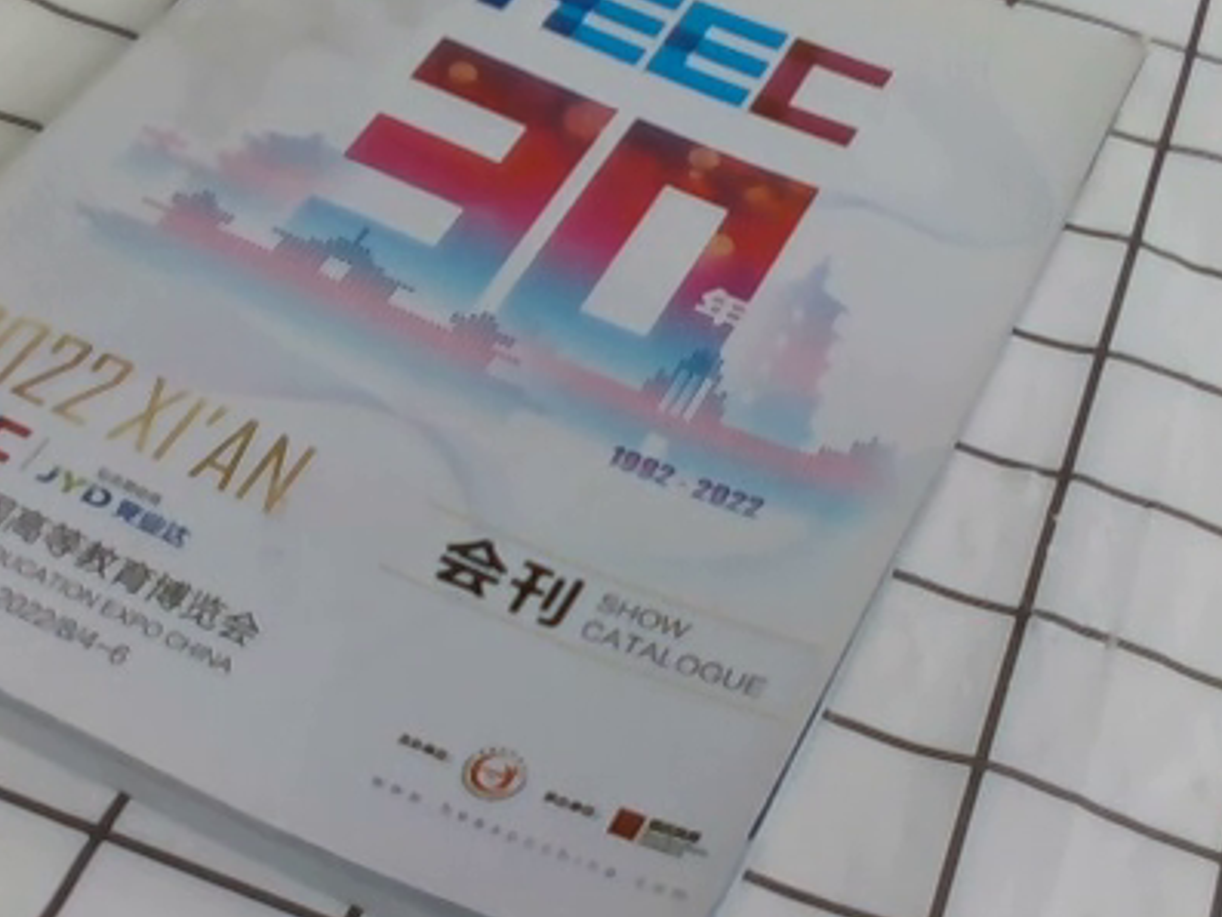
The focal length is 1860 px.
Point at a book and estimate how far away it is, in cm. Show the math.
Position in the image: (435, 386)
Edges: (51, 130), (897, 551)
Span in pixels = sqrt((897 - 51)**2 + (551 - 130)**2) = 945 px
Real span ~ 21.6 cm
Distance from the camera = focal length * real span / span in pixels = 1860 * 21.6 / 945 = 42.5 cm
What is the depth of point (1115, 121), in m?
0.478
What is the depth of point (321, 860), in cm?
33.9
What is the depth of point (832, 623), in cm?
37.5
